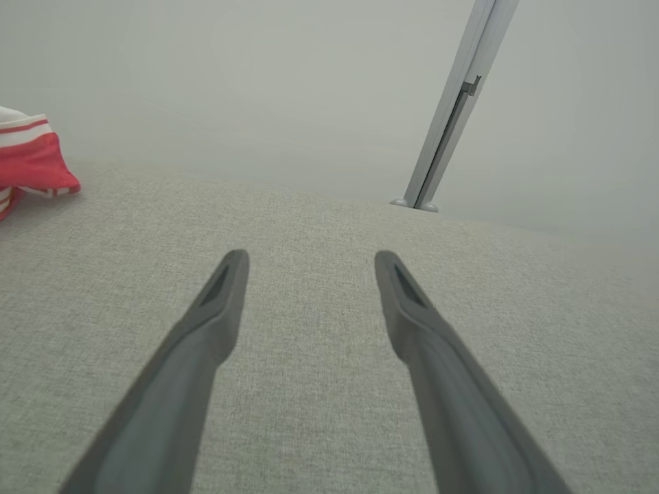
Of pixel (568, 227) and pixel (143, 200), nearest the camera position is pixel (143, 200).
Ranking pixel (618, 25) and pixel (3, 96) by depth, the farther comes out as pixel (3, 96).
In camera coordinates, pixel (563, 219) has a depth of 0.749m.
